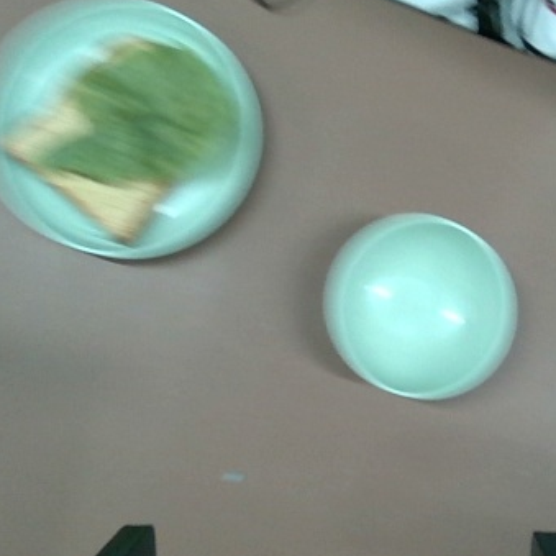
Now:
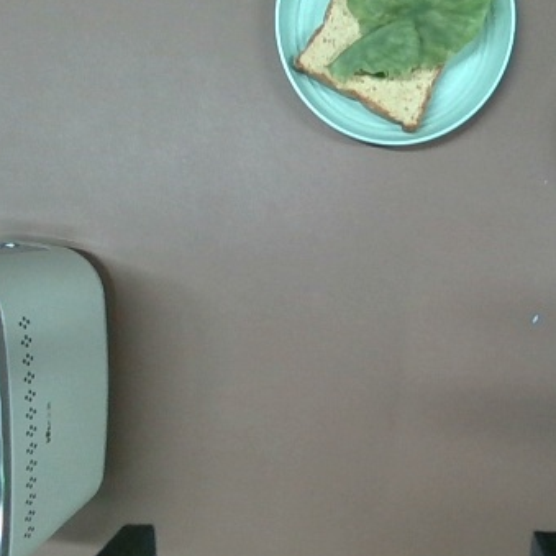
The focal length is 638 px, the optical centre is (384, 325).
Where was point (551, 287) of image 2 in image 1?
[254, 445]
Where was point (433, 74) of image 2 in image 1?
[154, 188]
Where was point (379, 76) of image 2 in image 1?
[92, 177]
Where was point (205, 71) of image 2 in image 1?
out of view
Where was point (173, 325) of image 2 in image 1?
out of view
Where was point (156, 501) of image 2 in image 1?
out of view
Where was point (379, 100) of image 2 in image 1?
[87, 202]
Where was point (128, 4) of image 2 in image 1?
out of view
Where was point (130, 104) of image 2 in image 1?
out of view
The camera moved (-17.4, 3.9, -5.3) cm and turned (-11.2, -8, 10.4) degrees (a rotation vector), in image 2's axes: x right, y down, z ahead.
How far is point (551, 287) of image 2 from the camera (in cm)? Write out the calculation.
Match in image 1: (254, 445)
Lens distortion: small
Without the rotation = (254, 445) rotated by (11.2, 8, -10.4) degrees = (358, 331)
Shift in x = 358 - 551 = -193 px
Pixels from centre = 358 - 384 = -26 px
Depth = (focal length * move right - pixels from centre * move ahead) / shift = (638 * (-17.4) - (-26) * (-5.3)) / (-193) = (-11101.2 - 137.8) / (-193) = -11239 / (-193) = 58.2 cm
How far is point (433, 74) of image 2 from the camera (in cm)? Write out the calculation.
Match in image 1: (154, 188)
Lens distortion: small
Without the rotation = (154, 188) rotated by (11.2, 8, -10.4) degrees = (208, 97)
Shift in x = 208 - 433 = -225 px
Pixels from centre = 208 - 384 = -176 px
Depth = (focal length * move right - pixels from centre * move ahead) / shift = (638 * (-17.4) - (-176) * (-5.3)) / (-225) = (-11101.2 - 932.8) / (-225) = -12034 / (-225) = 53.5 cm
